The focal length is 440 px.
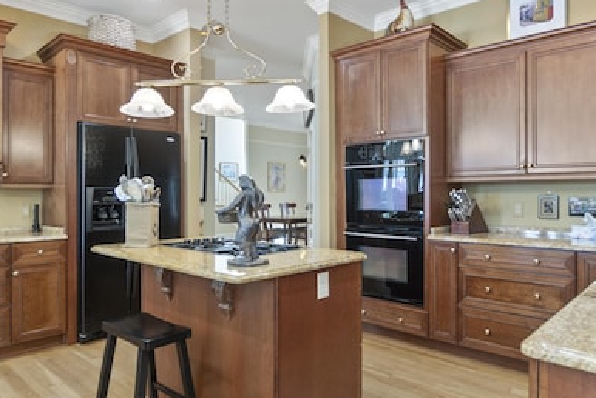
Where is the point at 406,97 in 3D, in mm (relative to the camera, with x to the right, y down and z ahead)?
(871, -804, 3480)

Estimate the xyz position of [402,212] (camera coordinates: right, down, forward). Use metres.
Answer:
(0.84, 0.10, 3.52)

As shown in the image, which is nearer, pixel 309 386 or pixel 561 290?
pixel 309 386

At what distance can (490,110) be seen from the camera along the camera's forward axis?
3347 mm

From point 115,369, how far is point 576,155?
3549 mm

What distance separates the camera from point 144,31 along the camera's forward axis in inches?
183

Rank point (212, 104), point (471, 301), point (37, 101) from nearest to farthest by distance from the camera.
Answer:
1. point (212, 104)
2. point (471, 301)
3. point (37, 101)

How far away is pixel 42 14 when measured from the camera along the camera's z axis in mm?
4031

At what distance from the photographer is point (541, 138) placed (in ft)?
10.2

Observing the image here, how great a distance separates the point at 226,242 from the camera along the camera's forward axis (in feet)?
8.87

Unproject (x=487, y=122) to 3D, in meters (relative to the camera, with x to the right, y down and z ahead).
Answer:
(1.47, -0.59, 3.37)

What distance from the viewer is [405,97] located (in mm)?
3488

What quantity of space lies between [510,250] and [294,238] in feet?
16.0

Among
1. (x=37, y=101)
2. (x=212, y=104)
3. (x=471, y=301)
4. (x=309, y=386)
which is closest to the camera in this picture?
(x=309, y=386)

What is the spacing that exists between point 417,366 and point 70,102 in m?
3.40

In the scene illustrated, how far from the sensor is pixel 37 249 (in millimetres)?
3544

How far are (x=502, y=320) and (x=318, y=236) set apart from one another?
1740 millimetres

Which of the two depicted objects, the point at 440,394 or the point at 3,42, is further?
the point at 3,42

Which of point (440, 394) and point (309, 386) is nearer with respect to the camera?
point (309, 386)

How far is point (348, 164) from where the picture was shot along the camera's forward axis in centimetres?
387

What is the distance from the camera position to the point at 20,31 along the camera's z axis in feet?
12.9

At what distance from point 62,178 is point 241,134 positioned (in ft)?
16.7

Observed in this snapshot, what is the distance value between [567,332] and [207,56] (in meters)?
4.60
